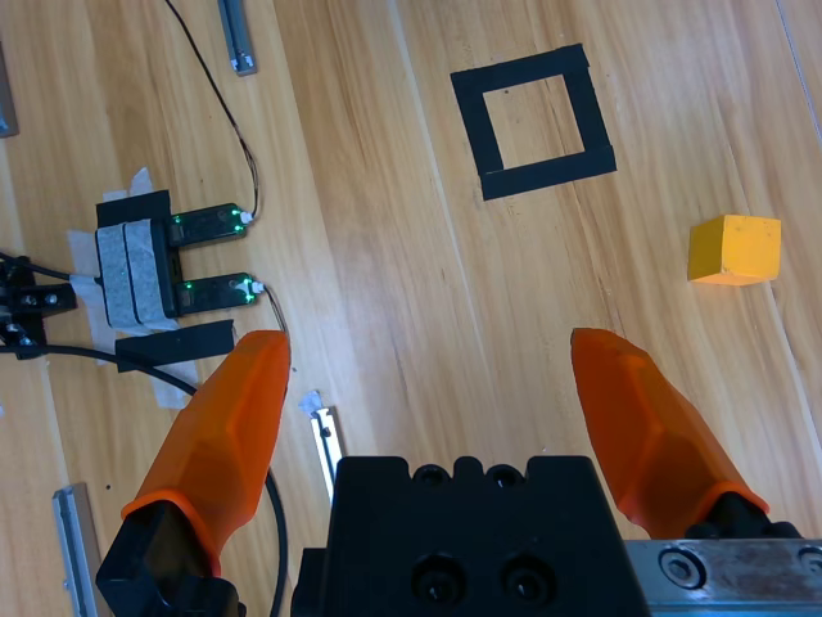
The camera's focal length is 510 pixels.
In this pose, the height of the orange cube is 4cm.
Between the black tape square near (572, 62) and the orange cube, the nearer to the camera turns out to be the orange cube.
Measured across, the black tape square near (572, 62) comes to 10cm.
